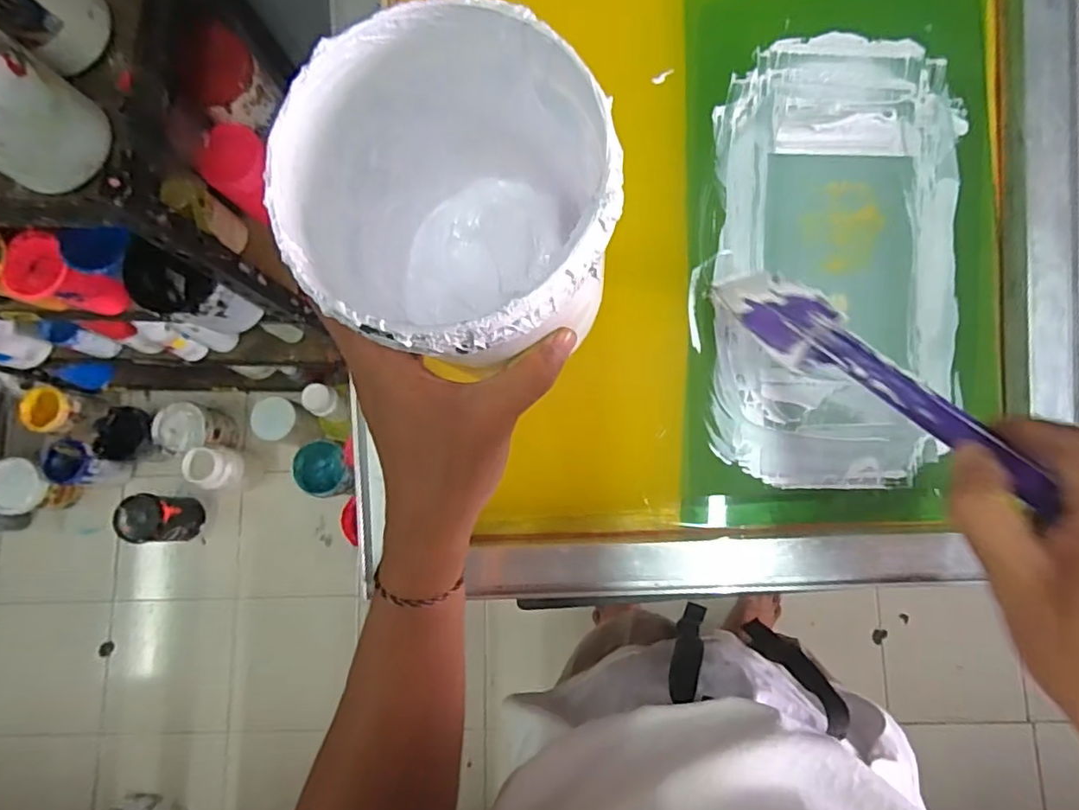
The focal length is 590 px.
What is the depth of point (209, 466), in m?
1.287
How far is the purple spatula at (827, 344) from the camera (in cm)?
29.4
